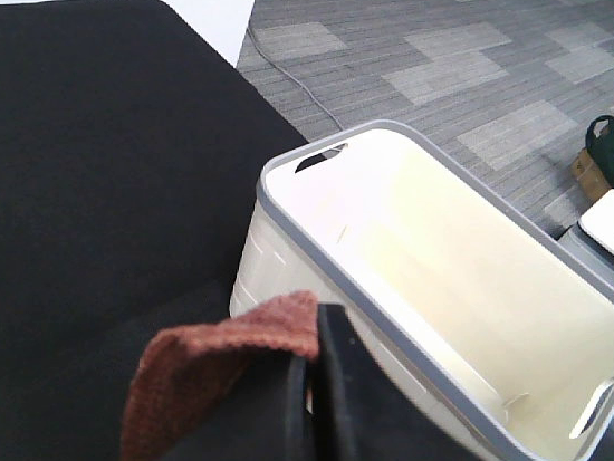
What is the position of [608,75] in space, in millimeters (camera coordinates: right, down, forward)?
(1938, -998, 3519)

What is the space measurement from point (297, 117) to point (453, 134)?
0.757m

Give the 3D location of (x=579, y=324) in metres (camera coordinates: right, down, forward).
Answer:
(0.290, 0.099, 0.597)

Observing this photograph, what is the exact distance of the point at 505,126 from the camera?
2.660 m

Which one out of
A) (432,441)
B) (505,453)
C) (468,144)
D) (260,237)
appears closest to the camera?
(432,441)

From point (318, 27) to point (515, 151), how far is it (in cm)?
113.9

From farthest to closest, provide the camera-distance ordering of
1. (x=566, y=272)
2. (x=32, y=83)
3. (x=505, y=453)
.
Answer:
(x=32, y=83) > (x=566, y=272) > (x=505, y=453)

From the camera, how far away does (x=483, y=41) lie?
3258mm

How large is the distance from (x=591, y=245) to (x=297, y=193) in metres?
1.781

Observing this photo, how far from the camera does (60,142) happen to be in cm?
73.1

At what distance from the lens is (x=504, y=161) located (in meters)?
2.452

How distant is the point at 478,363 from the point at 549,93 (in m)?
2.791

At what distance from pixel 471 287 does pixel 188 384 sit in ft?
1.999

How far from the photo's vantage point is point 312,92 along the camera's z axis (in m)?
2.331

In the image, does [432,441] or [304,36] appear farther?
[304,36]

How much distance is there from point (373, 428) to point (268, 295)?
0.471m

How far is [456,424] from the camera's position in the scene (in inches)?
17.01

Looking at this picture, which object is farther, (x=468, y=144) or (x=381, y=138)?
(x=468, y=144)

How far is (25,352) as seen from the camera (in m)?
0.541

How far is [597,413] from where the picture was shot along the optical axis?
0.488m

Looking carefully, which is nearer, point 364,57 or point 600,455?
point 600,455

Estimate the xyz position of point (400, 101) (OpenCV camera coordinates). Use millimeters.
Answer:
(430, -597, 2513)

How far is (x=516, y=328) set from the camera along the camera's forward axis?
65.0 cm
